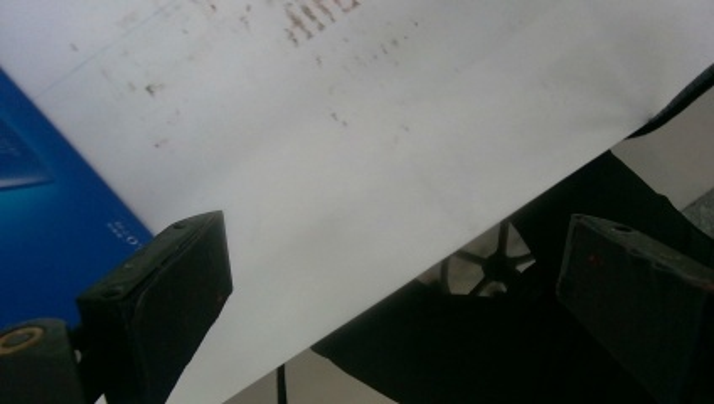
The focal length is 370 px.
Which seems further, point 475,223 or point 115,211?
point 475,223

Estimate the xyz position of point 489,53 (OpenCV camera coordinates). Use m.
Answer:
(0.112, -0.127, 0.310)

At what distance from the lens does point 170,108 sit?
286 mm

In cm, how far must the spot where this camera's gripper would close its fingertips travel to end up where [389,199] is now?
21.2

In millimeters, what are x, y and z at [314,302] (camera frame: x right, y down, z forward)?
(-40, 91, 334)

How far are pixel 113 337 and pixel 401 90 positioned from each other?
0.283m

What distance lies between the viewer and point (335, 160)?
1.027 feet

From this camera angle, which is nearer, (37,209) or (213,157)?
(37,209)

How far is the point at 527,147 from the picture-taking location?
1.077 feet

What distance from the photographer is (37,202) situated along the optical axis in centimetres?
21.7

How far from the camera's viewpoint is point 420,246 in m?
0.334

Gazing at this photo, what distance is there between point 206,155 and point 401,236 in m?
0.180

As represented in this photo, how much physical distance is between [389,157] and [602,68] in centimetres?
20.6

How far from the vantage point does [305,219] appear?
12.56 inches

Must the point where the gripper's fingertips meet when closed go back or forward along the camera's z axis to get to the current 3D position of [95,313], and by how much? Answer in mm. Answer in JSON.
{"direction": "back", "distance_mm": 54}

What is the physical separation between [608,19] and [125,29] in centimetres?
39.6

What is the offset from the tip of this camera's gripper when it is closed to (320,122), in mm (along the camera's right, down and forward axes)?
(-40, -75, 191)

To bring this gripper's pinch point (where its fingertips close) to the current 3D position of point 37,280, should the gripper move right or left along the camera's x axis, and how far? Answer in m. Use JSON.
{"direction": "left", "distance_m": 0.174}

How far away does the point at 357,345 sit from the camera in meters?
0.496

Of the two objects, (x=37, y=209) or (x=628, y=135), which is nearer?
(x=37, y=209)

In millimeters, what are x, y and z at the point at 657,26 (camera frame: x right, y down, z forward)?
(266, -157, 322)

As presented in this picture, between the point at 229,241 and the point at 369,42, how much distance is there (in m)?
0.202

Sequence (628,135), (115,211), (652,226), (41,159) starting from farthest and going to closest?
(652,226) > (628,135) > (115,211) > (41,159)

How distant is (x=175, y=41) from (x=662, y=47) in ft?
1.365

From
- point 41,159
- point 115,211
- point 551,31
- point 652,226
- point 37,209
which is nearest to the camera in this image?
point 37,209

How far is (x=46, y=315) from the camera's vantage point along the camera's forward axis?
17.8 cm

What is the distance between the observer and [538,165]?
33.2 centimetres
